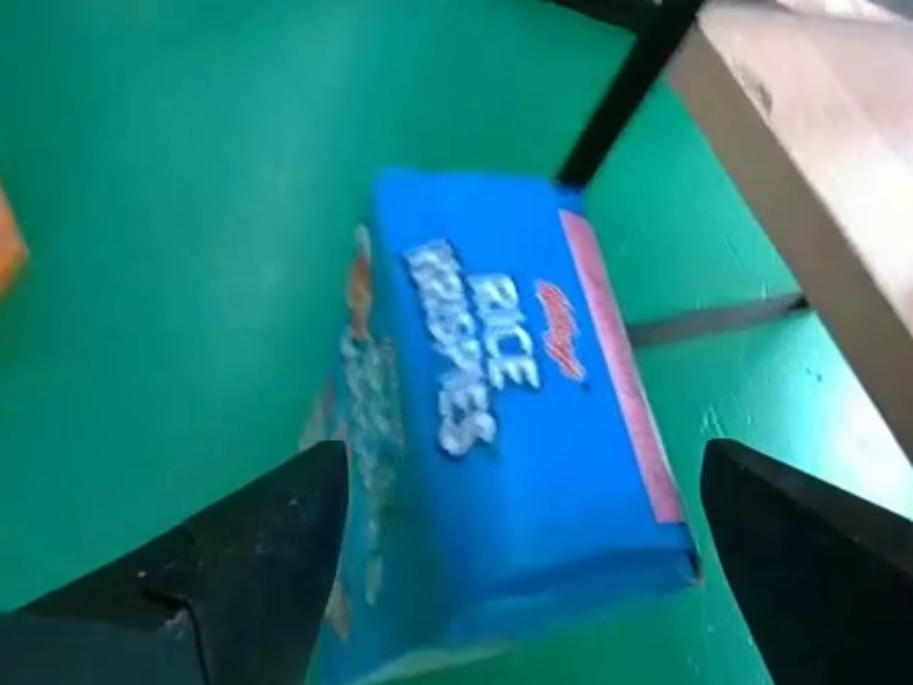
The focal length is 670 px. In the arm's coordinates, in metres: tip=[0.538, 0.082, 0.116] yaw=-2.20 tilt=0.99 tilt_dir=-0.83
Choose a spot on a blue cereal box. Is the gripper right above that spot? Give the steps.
Blue cereal box: at (516, 529)
Going straight down, the gripper lands at: (544, 475)
Offset right in the picture ≈ -0.011 m
Offset up in the picture ≈ -0.017 m
Picture right, in the arm's axes = (cos(yaw), sin(yaw)) = (cos(-2.20), sin(-2.20)) = (-0.589, -0.808)
Picture up, in the arm's axes = (-sin(yaw), cos(yaw)) = (0.808, -0.589)
Move = offset right × picture right + offset up × picture up = -0.011 × (-0.589, -0.808) + (-0.017) × (0.808, -0.589) = (-0.007, 0.019) m
Target = tip + move = (0.538, 0.082) + (-0.007, 0.019) = (0.531, 0.101) m
Distance to move = √((-0.007)² + 0.019²) = 0.02025 m
Lined up (within 0.02 m)? 0.02025 ≥ 0.02, so no
